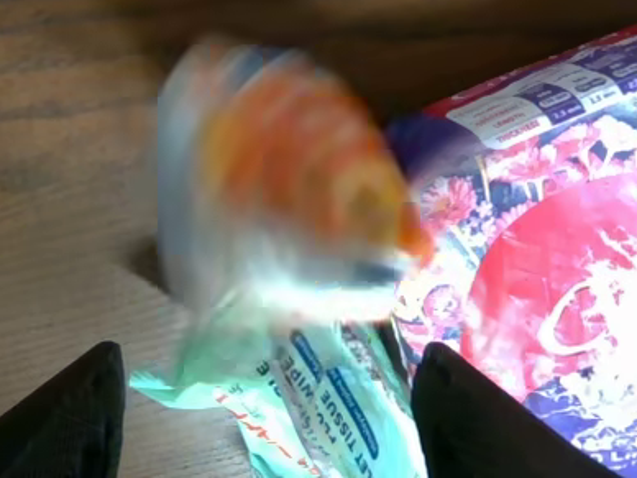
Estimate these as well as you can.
If the gripper swept sideways toward the red-and-purple pack at (624, 248), which of its sides, left or right, would the gripper reach last, as seen from the camera?
A) right
B) left
A
If this photo were flipped upside down, would the green tissue pack at (312, 404) appear below the red-and-purple pack at (624, 248)?
A) yes
B) no
B
If the robot shifts sideways to the camera's right, does it go toward or away from the red-and-purple pack at (624, 248)?
A) away from
B) toward
B
